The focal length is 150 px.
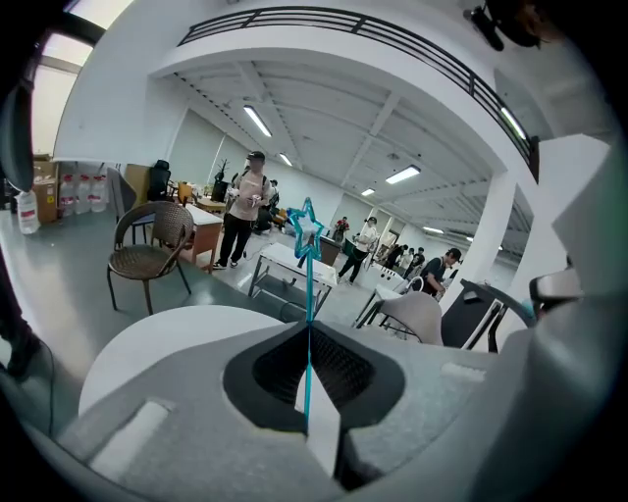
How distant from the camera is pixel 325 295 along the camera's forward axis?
1.273 meters

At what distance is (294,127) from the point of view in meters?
2.969

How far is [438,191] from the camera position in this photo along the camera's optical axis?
8.725 feet

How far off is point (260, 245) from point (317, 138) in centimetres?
301.2

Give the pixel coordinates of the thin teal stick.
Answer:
[309,285]

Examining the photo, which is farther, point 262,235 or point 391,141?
point 262,235

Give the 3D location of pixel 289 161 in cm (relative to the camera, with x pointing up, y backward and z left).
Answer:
(311.0, -475.0, 71.8)

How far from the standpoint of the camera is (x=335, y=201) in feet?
15.894

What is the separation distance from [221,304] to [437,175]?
3.801m

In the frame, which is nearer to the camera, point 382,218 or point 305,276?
point 305,276

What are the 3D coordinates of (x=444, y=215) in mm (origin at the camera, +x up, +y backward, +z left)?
(1049, -3592, -4130)

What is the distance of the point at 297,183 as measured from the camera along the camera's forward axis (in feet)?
16.192

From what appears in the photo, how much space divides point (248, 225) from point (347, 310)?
2.095 metres

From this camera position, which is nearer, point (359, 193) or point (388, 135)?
point (388, 135)

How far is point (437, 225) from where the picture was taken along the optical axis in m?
4.094

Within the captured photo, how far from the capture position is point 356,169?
13.131 feet

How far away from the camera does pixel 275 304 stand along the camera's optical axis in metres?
1.530

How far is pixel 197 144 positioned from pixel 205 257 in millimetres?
3551
